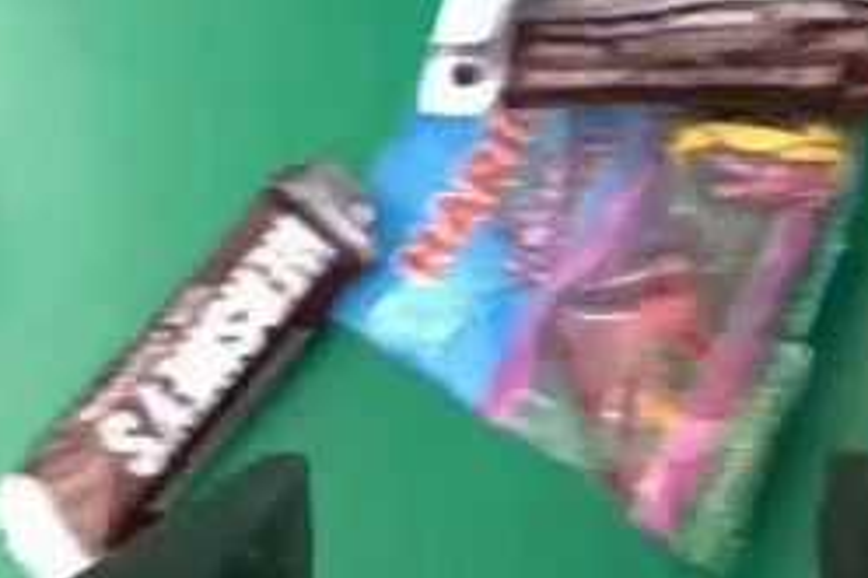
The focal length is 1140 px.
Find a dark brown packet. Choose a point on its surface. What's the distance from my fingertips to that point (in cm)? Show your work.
Where the fingertips would meet: at (577, 508), depth ≈ 10.9 cm
Dark brown packet: at (173, 394), depth ≈ 19.8 cm
Forward = object depth - fingertip depth = 19.8 - 10.9 = 8.9 cm
Right of the fingertips ≈ -6.2 cm
Down from the fingertips ≈ -0.5 cm
Total distance = √(forward² + right² + down²) = √(8.9² + (-6.2)² + (-0.5)²) = 10.9 cm
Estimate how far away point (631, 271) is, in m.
0.169
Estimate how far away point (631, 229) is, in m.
0.171
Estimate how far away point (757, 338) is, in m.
0.155
